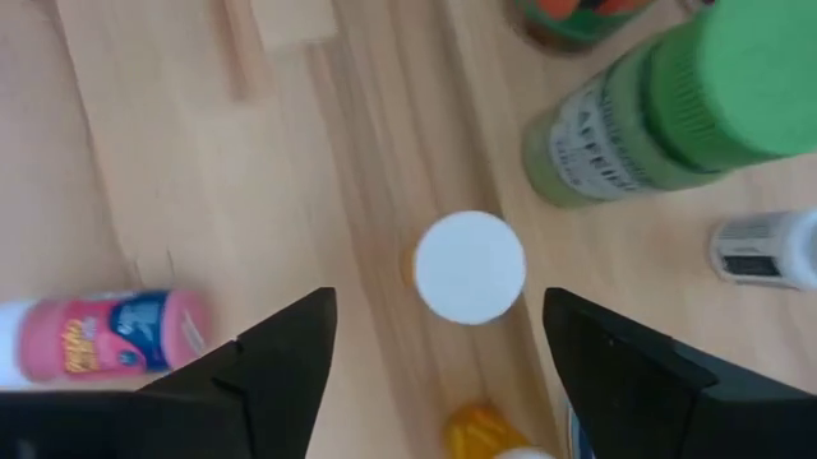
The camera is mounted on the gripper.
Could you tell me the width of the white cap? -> 4.4 cm
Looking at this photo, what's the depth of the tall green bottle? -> 10.6 cm
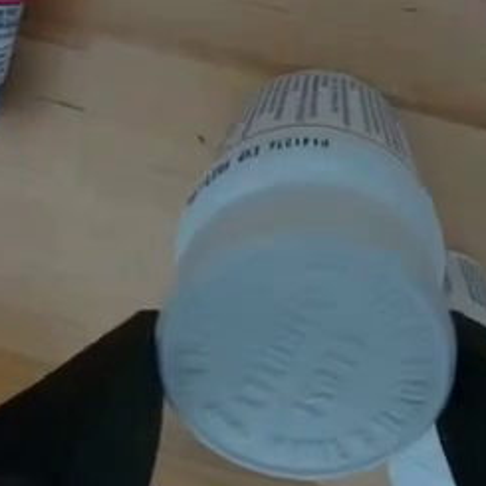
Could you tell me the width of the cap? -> 4.1 cm
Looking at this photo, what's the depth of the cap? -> 8.9 cm
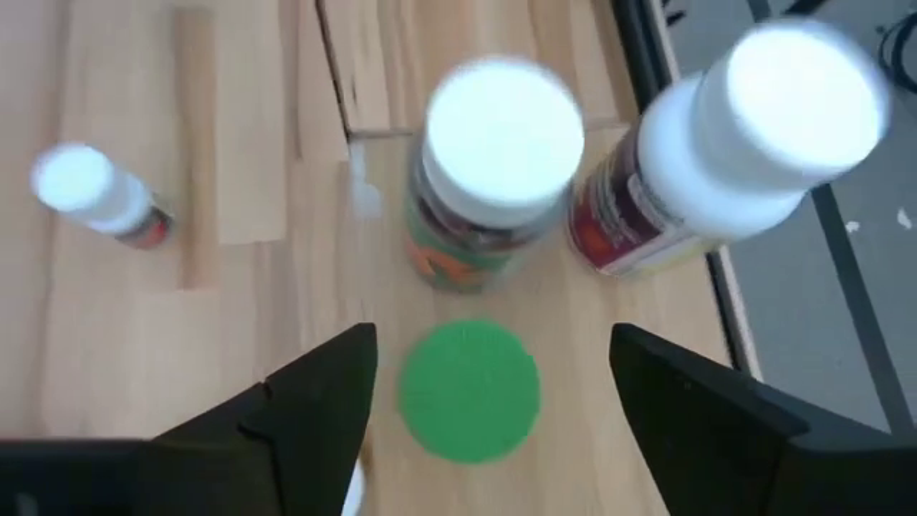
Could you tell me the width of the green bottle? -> 4.3 cm
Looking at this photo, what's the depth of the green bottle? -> 14.0 cm
